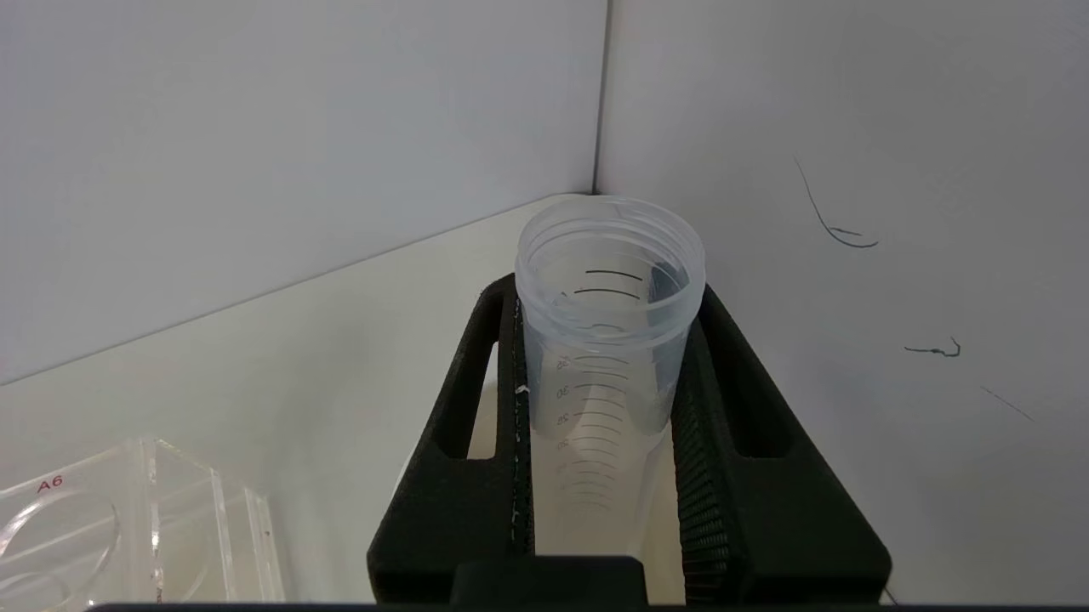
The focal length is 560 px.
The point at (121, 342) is 0.000 m above the table.
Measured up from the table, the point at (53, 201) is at 0.082 m.
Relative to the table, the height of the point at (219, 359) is 0.000 m.
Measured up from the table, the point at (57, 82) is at 0.119 m.
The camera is 0.220 m above the table.
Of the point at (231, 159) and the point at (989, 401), the point at (231, 159) is lower.
